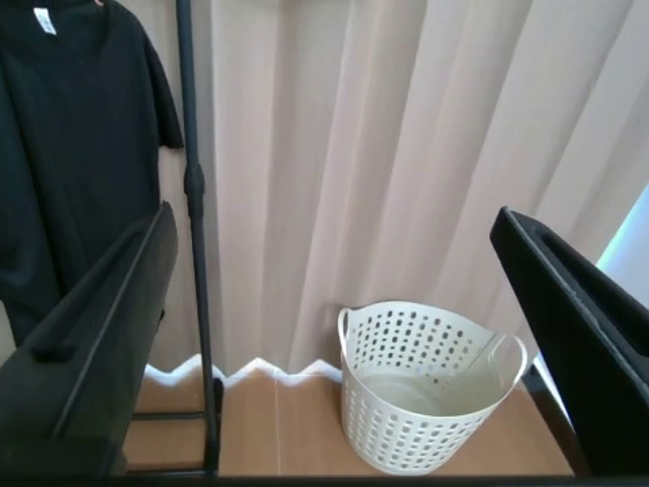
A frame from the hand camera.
What's the length of the vector from pixel (510, 145) to pixel (426, 284) in cm? No need to be exact.
44 centimeters
How far away from the viewer does pixel (629, 221) sit in cm? No need to be exact.
106 centimeters
How far are pixel (592, 119) and pixel (438, 73) from each other in cm? No need to be exact.
35 centimeters
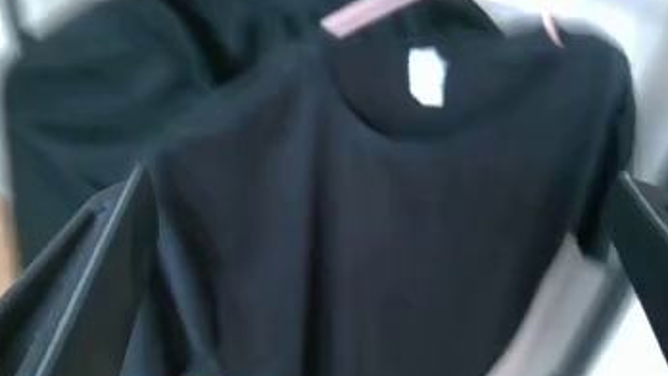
What's the length of the vector from pixel (95, 23) to pixel (494, 342) in cm? No need to be exact.
45 centimeters
How far away from the viewer does pixel (304, 206) sit in cm? No need to be exact.
44 centimeters
How far are pixel (336, 290) and pixel (323, 144) from each other in cm? No need to be exact.
13 centimeters
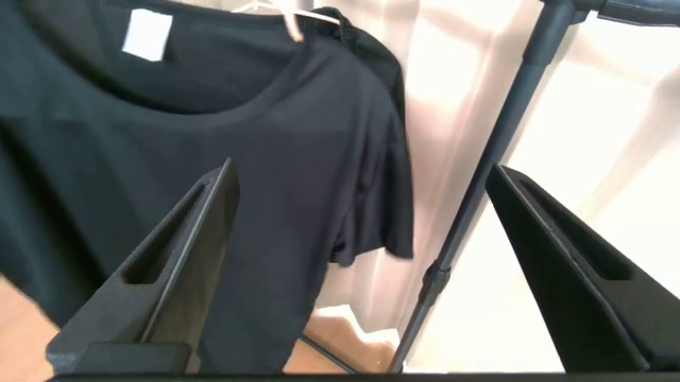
What's the length of the vector from pixel (20, 333) to pixel (574, 123) in cm? No need to be exact.
151 centimeters
How far away from the viewer does pixel (418, 360) sit in cm? No need to be exact.
109 centimeters
How far are pixel (649, 216) and pixel (418, 360) from each other in cm? No need to be exact.
84 centimeters
